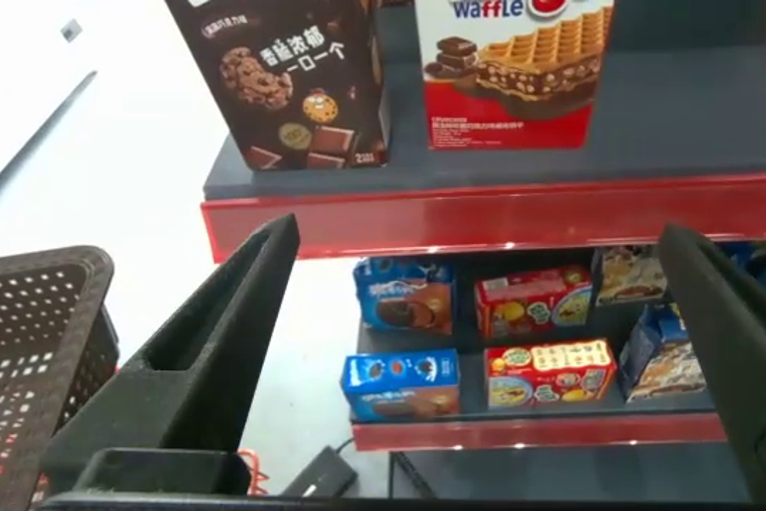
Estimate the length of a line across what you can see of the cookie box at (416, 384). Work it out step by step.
Actual span ≈ 12.7 cm
Edges: (342, 389), (458, 382)
Span in pixels = √((458 - 342)² + (389 - 382)²) = 116 px
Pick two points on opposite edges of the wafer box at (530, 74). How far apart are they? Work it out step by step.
Actual span ≈ 8.9 cm
Edges: (423, 74), (600, 74)
Span in pixels = 600 - 423 = 177 px
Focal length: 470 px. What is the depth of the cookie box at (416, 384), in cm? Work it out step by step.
Distance = focal length · actual span / span in pixels = 470 · 12.7 / 116 = 51.5 cm
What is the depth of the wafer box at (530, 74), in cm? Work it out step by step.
Distance = focal length · actual span / span in pixels = 470 · 8.9 / 177 = 23.6 cm
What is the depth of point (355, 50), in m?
0.210
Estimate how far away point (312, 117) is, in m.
0.238
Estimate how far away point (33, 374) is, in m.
0.345
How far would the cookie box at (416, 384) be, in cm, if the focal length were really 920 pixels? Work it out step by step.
Distance = focal length · actual span / span in pixels = 920 · 12.7 / 116 = 100.7 cm
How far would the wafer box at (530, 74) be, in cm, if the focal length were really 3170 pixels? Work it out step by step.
Distance = focal length · actual span / span in pixels = 3170 · 8.9 / 177 = 159.4 cm
